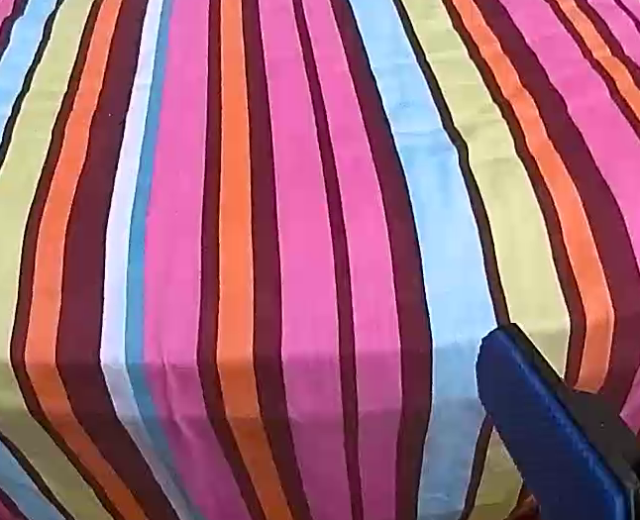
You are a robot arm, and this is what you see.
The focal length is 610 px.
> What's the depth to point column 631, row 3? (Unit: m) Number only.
0.410
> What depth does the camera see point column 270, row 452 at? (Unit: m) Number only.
0.302
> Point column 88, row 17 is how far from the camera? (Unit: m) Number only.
0.424
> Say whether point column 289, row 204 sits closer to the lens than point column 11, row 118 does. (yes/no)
Yes.
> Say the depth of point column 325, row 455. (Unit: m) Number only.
0.307
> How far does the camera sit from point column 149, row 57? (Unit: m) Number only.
0.391
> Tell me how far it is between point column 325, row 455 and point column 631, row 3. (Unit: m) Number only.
0.400
